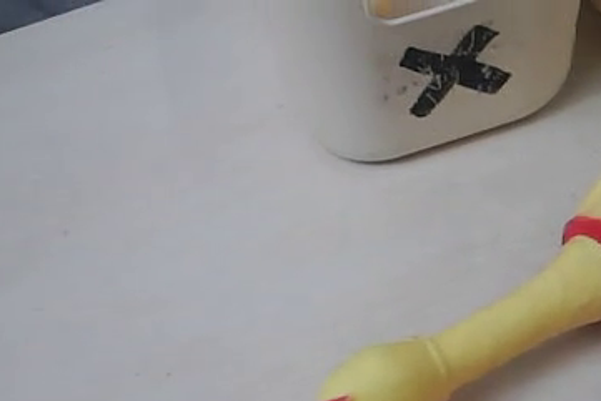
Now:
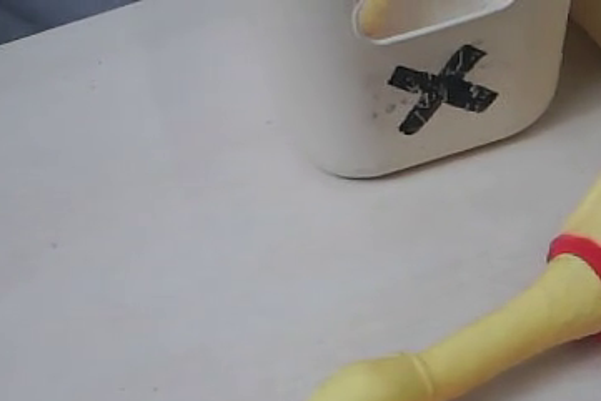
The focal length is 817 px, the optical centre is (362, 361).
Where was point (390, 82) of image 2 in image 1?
[401, 63]
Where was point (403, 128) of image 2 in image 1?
[415, 111]
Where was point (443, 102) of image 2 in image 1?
[455, 83]
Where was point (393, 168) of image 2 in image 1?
[405, 151]
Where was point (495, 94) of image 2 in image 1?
[507, 74]
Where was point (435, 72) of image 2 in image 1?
[447, 53]
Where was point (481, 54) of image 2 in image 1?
[494, 34]
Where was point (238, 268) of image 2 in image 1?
[249, 254]
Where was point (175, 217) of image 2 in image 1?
[185, 203]
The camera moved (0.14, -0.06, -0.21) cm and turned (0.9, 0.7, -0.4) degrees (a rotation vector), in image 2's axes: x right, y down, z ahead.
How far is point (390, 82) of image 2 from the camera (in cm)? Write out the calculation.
In image 1: (401, 63)
Lens distortion: small
With the camera's turn undone = (401, 63) rotated by (-0.9, -0.7, 0.4) degrees = (393, 78)
Disparity in y = 78 − 82 = -4 px, too small to triangulate
Depth by eye ≈ 40.2 cm
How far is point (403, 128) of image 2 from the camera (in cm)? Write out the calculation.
In image 1: (415, 111)
Lens distortion: small
With the camera's turn undone = (415, 111) rotated by (-0.9, -0.7, 0.4) degrees = (406, 125)
Disparity in x = 406 − 403 = 3 px, too small to triangulate
Depth by eye ≈ 43.1 cm
